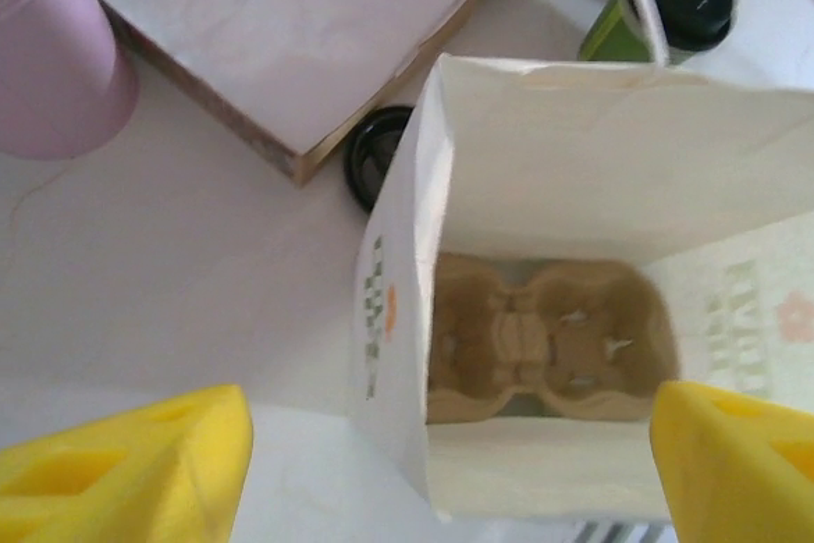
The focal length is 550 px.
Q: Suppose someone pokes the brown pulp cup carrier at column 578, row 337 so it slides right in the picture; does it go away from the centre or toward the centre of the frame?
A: away from the centre
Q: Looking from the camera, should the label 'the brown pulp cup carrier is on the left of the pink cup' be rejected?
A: yes
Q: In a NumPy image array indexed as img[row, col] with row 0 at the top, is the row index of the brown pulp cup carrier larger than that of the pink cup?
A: yes
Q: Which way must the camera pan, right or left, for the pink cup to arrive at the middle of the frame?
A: left
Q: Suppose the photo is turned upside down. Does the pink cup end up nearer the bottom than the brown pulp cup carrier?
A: yes
